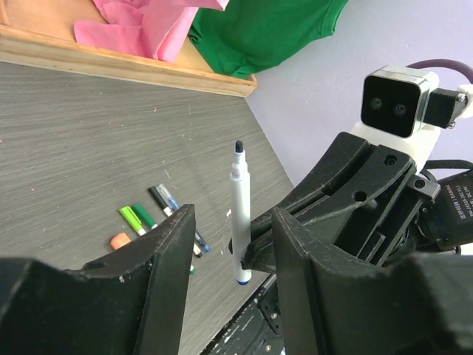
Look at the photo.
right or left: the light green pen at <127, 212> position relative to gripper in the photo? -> left
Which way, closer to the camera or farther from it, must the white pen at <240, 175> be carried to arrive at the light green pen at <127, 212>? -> farther
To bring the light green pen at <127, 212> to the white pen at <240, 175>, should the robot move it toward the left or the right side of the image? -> right
